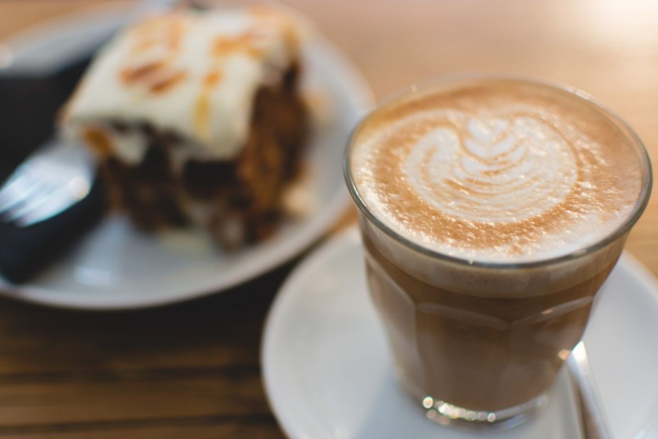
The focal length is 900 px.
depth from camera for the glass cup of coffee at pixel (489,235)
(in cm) approx. 22.2 centimetres
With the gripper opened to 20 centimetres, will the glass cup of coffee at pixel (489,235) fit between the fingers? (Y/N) Y
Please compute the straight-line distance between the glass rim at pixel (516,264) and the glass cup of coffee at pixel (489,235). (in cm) approx. 1.4 centimetres
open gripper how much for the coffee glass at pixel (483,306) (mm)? approx. 78 millimetres
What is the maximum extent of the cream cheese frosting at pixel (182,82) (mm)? approx. 98 millimetres
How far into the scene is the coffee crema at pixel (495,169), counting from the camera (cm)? approx. 24.0 centimetres
